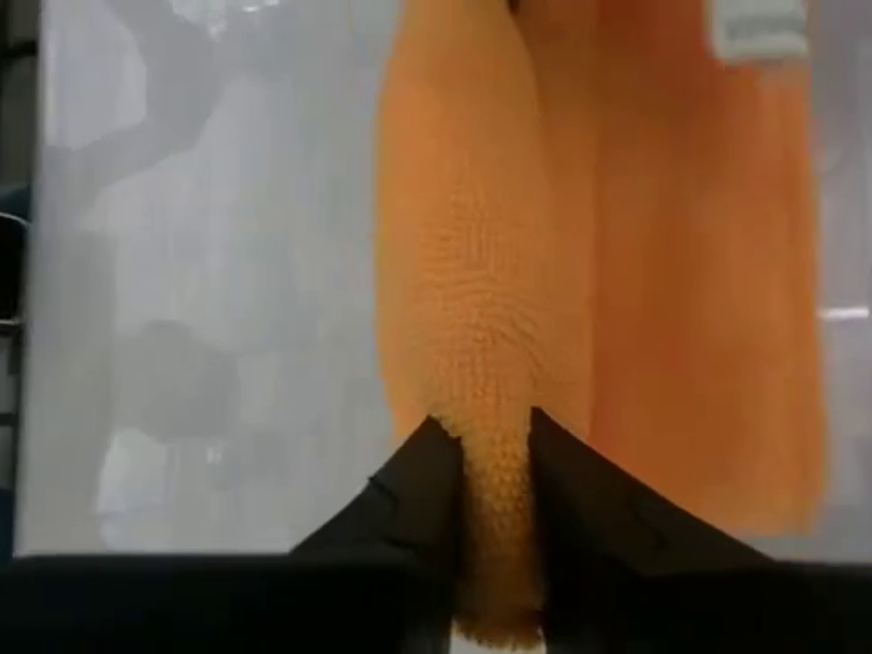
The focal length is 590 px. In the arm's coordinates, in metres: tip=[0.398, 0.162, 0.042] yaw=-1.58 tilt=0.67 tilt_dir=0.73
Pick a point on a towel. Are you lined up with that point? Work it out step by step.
Towel: pixel (478, 371)
Spot straight below the gripper: (555, 422)
Error right in the picture ≈ 0.005 m (measured in the arm's xy plane; from this camera angle, the point appears left of the landing spot)
Error up in the picture ≈ 0.010 m
Picture right, in the arm's axes = (cos(yaw), sin(yaw)) = (cos(-1.58), sin(-1.58)) = (-0.009, -1.000)
Picture up, in the arm's axes = (-sin(yaw), cos(yaw)) = (1.000, -0.009)
Move = error right * picture right + error up * picture up = 0.005 * (-0.009, -1.000) + 0.010 * (1.000, -0.009) = (0.010, -0.005) m
New position = tip + move = (0.398, 0.162) + (0.010, -0.005) = (0.408, 0.157) m
Length of the move = sqrt(0.010^2 + (-0.005)^2) = 0.011 m
Lined up (within 0.02 m)? 0.011 < 0.02, so yes
